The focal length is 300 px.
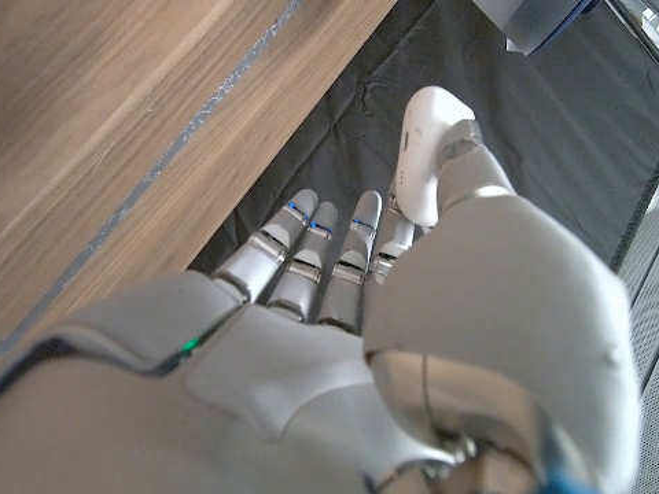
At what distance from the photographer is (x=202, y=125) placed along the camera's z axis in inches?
14.90

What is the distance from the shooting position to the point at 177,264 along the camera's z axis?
550mm

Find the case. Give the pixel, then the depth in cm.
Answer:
[426,144], 12.1 cm

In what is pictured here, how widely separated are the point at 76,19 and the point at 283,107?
0.340m

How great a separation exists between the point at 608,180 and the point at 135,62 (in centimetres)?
102.6

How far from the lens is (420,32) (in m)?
0.723

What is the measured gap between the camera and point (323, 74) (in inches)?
23.12

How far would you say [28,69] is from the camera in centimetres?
20.7

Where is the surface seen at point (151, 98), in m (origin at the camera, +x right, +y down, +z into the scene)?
(-0.157, -0.123, 0.296)

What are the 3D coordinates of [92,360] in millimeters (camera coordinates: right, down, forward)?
(-42, 19, 59)

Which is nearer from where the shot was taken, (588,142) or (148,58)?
(148,58)

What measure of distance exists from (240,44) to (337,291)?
1.097 feet

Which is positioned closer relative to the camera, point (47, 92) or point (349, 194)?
point (47, 92)

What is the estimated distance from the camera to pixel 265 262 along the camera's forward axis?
117mm

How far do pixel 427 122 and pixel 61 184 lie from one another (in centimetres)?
29.8

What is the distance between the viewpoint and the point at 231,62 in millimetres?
353

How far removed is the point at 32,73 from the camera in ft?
0.688

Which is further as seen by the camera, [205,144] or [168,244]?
[168,244]
